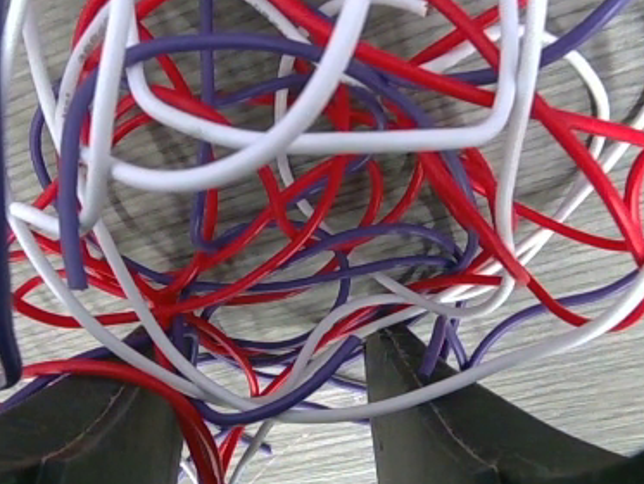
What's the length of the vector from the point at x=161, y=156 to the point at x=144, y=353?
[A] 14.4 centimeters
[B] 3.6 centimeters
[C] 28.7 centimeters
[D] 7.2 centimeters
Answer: B
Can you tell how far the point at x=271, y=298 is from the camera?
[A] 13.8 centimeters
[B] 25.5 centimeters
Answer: A
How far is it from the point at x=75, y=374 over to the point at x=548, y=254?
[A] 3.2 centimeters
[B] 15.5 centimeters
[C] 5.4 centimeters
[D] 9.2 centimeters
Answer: D
